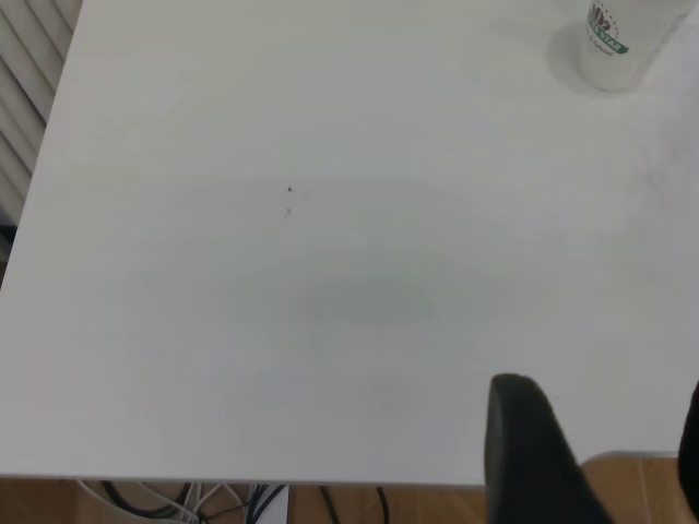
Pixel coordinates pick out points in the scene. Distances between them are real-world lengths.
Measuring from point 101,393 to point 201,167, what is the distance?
0.667 feet

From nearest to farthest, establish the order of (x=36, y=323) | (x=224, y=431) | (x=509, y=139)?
(x=224, y=431) < (x=36, y=323) < (x=509, y=139)

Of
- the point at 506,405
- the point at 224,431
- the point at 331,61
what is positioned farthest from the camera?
the point at 331,61

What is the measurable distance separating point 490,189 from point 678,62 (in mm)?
217

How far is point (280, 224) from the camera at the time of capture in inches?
21.71

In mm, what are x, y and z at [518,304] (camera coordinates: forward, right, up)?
(516, 124, -26)

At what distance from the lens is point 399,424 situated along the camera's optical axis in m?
0.483

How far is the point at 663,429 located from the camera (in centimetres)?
47.5

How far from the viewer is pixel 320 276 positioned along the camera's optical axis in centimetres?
53.1

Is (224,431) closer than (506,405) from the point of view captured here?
No

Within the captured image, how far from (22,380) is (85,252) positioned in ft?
0.359

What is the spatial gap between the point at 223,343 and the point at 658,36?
41.2cm

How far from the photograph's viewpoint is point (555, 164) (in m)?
0.566

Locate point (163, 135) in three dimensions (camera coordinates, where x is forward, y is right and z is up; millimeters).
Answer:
(590, -170, 118)

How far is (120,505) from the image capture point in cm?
135.7

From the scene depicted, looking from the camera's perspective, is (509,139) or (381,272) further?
(509,139)

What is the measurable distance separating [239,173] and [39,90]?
38.6cm

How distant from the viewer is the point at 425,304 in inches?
20.43

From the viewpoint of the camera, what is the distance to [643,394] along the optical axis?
48.6 centimetres

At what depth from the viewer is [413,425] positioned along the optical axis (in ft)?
1.581

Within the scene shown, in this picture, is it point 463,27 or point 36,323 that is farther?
point 463,27

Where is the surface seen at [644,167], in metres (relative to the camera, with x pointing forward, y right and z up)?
(0.562, 0.239, 0.085)

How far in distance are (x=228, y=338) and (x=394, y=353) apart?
127 millimetres
